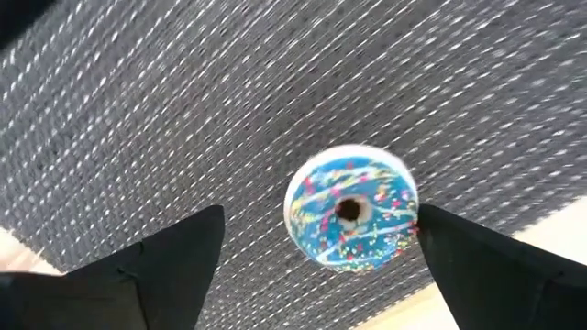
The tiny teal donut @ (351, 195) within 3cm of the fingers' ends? yes
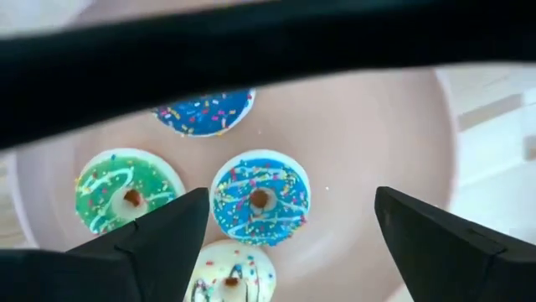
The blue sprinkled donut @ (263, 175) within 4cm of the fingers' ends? yes
